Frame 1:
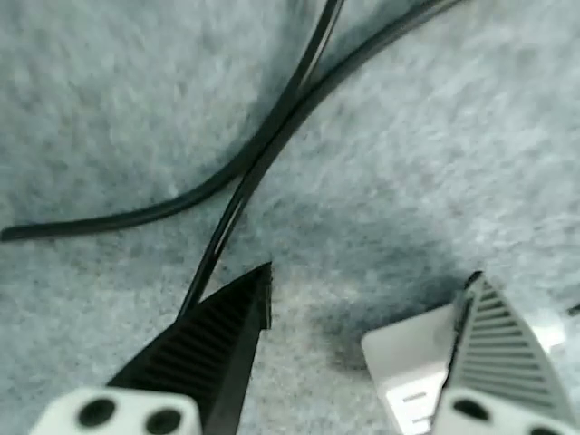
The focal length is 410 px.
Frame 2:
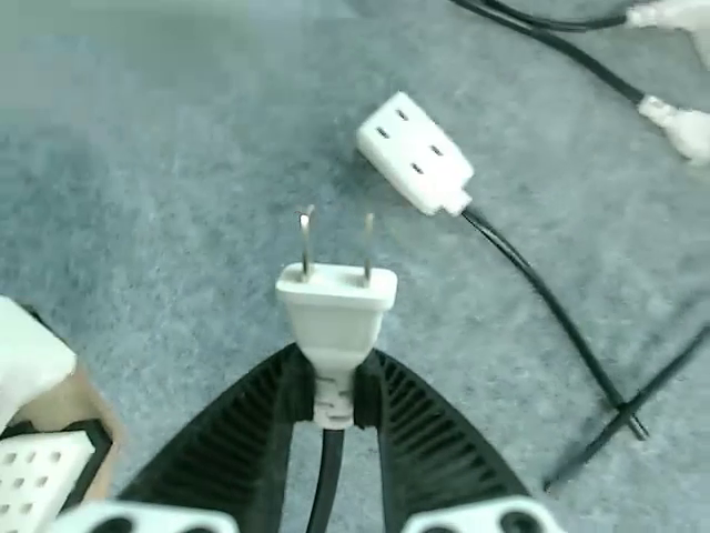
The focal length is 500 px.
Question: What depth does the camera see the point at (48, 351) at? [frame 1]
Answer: 13.2 cm

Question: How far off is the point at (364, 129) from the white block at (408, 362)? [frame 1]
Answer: 6.8 cm

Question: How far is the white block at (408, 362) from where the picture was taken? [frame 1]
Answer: 11.9 cm

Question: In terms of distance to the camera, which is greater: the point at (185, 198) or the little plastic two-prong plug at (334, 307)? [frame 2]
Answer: The point at (185, 198)

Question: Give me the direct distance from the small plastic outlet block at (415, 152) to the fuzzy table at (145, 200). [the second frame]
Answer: 12.4 cm

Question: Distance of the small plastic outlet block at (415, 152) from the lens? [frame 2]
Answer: 21.8 cm

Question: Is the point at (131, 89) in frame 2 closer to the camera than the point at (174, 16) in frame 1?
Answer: No

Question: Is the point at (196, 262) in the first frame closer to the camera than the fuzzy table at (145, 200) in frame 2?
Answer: Yes

